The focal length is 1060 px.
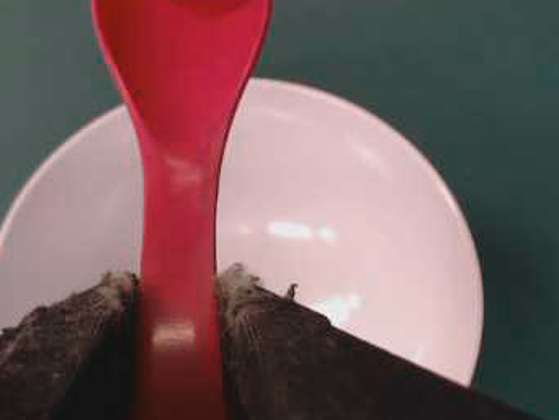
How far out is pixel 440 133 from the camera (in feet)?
1.404

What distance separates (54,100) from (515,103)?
0.187 metres

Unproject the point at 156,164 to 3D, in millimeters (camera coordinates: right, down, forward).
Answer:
(-19, -7, 167)

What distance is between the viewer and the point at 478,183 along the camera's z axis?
1.370 feet

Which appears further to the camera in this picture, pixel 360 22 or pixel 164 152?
pixel 360 22

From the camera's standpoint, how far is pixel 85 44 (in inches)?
17.73

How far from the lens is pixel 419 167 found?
0.339m

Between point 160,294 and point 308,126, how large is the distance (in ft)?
0.684

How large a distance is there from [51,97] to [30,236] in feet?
0.378

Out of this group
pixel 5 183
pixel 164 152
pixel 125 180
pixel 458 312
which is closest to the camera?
pixel 164 152

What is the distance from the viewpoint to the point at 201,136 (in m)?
0.168

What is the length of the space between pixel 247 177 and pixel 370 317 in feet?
0.221

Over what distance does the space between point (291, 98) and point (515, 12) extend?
0.142 meters

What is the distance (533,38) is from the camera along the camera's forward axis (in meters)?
0.447

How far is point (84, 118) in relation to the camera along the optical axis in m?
0.434

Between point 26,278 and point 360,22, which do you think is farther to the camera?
point 360,22

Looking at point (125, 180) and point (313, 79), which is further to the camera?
point (313, 79)

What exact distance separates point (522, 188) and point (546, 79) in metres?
0.051

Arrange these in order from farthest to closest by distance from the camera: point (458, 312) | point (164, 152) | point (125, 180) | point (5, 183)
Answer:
point (5, 183)
point (125, 180)
point (458, 312)
point (164, 152)

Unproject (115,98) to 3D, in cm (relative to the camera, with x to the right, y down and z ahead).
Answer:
(-6.8, -4.6, 43.7)

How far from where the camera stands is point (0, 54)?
450 millimetres

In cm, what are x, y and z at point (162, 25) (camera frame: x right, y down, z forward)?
(-1.9, -3.0, 17.2)

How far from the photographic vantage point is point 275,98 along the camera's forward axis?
35.8 centimetres
